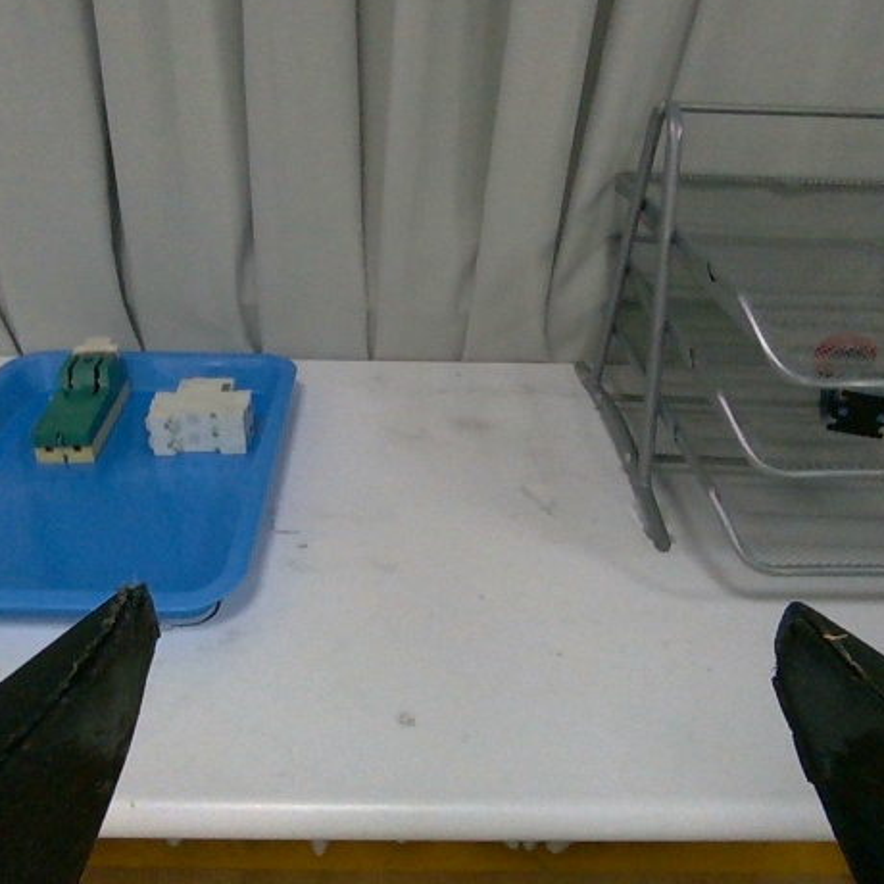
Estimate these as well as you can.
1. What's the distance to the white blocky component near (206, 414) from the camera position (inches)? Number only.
23.4
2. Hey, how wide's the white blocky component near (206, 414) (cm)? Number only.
8.0
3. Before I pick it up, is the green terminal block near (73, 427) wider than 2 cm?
yes
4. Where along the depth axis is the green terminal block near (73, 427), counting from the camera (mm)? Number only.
592
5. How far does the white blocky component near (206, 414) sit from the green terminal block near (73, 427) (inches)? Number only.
4.1
